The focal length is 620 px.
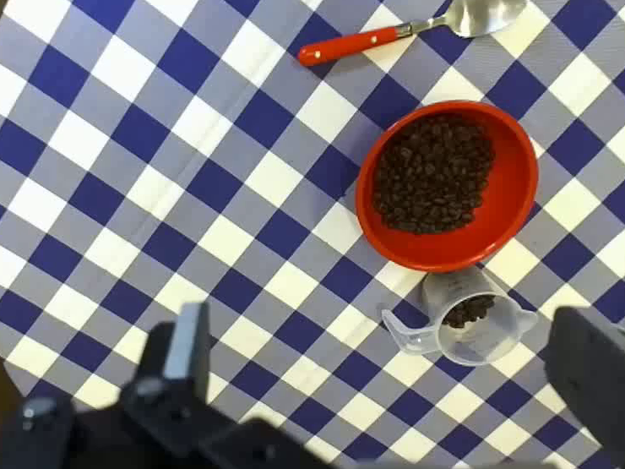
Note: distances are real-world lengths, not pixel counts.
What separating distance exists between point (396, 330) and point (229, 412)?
219mm

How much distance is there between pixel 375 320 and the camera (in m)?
0.685

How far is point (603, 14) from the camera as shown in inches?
22.80

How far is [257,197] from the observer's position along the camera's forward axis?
61.5 cm

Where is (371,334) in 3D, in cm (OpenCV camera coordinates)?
(6.4, 11.1, 69.1)

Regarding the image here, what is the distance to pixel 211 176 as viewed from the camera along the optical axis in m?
0.602

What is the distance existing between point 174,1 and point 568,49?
1.166 ft

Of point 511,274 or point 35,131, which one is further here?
point 511,274

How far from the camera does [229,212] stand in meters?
0.618

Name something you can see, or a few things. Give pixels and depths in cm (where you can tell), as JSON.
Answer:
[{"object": "clear handled jar", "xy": [496, 340]}, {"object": "curved worktop", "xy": [225, 171], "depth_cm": 60.2}, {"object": "red bowl", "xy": [510, 179], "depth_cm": 61.7}, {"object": "checked cloth", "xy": [225, 243], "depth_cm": 63.1}]

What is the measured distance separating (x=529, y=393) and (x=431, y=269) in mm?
249

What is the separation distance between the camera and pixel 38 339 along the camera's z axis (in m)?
0.655

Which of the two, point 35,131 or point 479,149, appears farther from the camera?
point 479,149

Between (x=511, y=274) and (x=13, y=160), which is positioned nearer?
(x=13, y=160)

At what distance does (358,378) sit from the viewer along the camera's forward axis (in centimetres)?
71.3

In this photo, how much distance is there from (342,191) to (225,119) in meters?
0.135

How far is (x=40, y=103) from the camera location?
55.8 centimetres

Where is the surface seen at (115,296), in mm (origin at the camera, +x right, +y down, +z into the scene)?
(-210, 66, 643)
